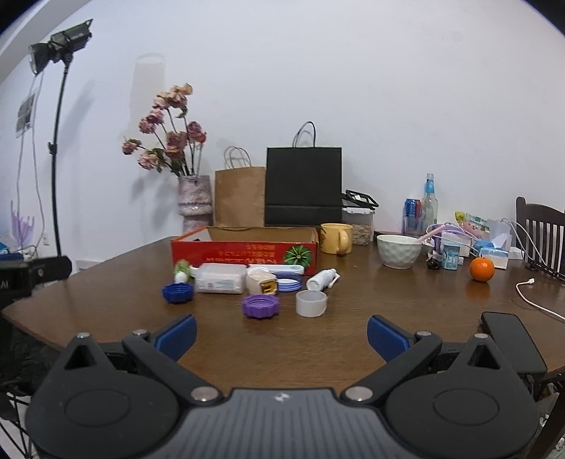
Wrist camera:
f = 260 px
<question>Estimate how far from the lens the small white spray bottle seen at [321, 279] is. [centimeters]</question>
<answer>around 46.0 cm</answer>
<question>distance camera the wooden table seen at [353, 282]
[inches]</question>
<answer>around 20.1 in</answer>
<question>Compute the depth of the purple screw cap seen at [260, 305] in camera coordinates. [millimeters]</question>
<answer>around 363 mm</answer>
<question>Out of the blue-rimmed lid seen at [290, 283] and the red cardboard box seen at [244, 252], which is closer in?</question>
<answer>the blue-rimmed lid</answer>
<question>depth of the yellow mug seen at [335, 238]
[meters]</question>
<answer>around 0.720 m</answer>
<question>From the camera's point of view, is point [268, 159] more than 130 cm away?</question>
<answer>no</answer>
